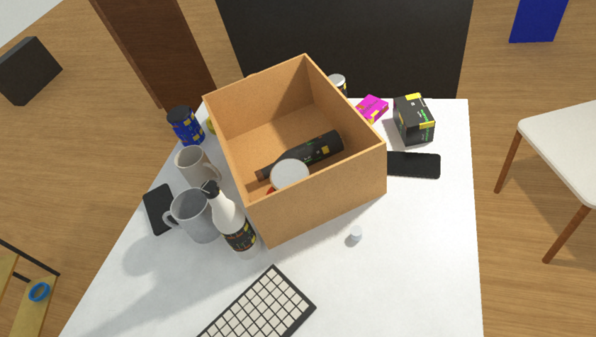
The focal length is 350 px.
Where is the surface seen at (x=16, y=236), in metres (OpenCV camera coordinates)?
(-1.752, 0.425, 2.178)

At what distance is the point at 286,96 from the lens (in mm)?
1008

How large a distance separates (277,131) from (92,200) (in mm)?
1796

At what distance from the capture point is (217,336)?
0.66 m

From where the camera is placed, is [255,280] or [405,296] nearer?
[405,296]

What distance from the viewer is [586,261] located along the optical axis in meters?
1.44

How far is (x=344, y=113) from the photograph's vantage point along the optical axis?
830mm

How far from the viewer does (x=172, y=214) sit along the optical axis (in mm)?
757

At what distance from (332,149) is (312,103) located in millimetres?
245

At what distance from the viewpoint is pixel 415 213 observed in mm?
761

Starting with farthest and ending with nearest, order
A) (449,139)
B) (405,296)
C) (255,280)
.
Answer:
(449,139) > (255,280) > (405,296)

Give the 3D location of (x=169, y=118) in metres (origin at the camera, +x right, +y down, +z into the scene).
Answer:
(-0.360, -0.140, 0.976)

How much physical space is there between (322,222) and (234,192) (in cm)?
25.3

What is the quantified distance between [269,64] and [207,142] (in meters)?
0.51

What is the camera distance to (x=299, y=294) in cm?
68.3

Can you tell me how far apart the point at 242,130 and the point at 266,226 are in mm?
403

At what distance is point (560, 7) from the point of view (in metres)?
2.19

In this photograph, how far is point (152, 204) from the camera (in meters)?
0.92

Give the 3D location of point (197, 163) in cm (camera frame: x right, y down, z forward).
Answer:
(-24.4, -1.3, 84.8)

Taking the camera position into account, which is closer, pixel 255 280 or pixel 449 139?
pixel 255 280

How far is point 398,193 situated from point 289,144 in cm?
32.8

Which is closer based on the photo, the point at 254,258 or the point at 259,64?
the point at 254,258

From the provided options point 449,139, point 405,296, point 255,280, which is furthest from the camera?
point 449,139
